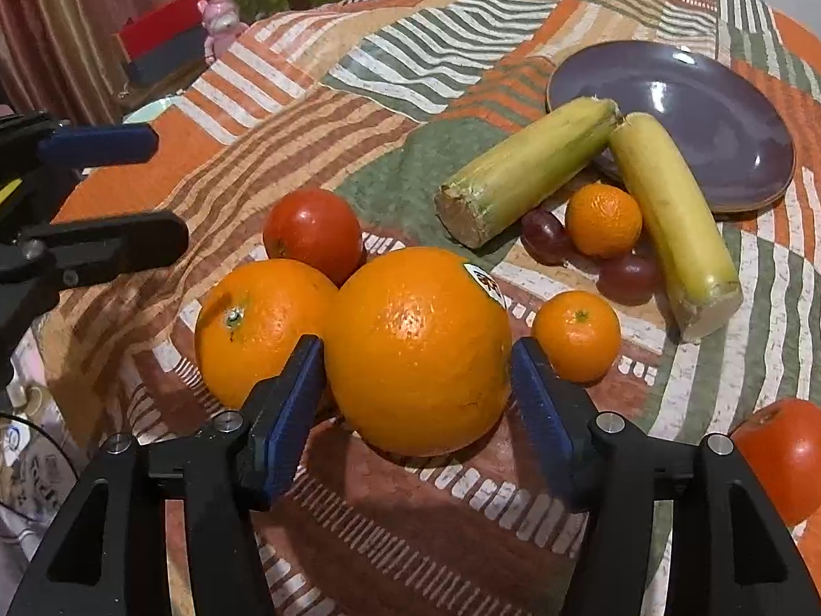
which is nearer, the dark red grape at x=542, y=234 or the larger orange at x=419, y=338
Looks like the larger orange.
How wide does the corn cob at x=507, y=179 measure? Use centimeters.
Just about 3.4 cm.
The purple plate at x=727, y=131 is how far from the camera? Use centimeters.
20.8 cm.
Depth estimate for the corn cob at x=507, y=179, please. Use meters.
0.175 m, roughly.
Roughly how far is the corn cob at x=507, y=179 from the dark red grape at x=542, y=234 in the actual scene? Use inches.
Around 1.2 in, point to point.
